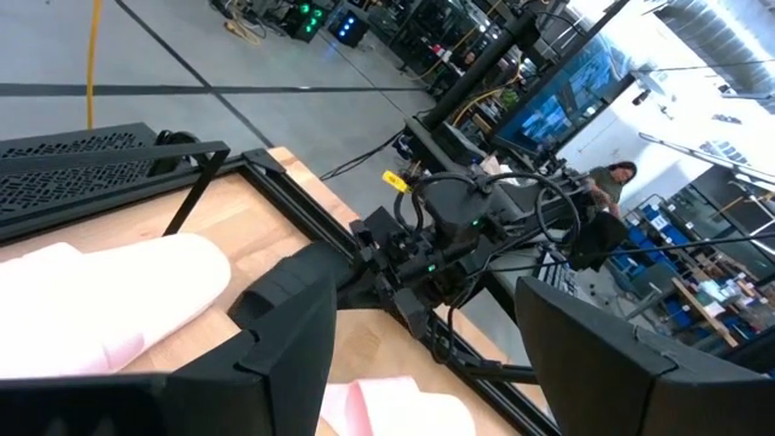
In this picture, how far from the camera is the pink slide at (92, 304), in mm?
around 238 mm

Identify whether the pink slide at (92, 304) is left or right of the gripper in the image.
left

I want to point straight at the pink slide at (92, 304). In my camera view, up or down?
down

